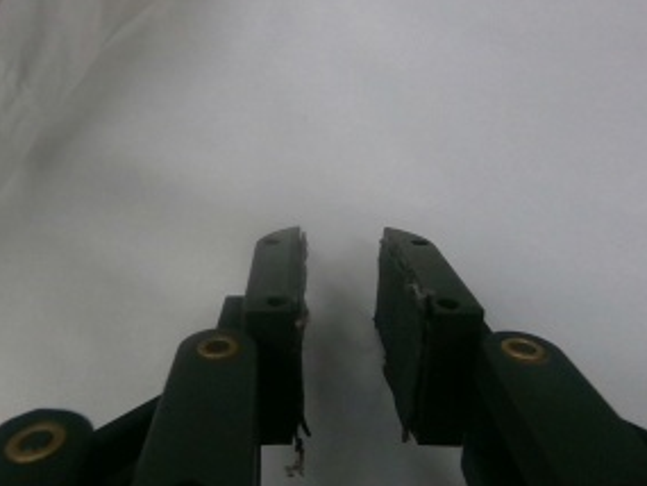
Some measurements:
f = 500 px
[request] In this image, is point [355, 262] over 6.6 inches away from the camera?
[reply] no
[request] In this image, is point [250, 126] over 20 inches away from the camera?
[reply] no
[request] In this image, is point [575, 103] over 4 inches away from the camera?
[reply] yes
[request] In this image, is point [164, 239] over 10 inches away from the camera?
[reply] no
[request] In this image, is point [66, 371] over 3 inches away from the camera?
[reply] yes
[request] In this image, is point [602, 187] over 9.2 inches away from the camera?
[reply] no
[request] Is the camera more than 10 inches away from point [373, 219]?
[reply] no
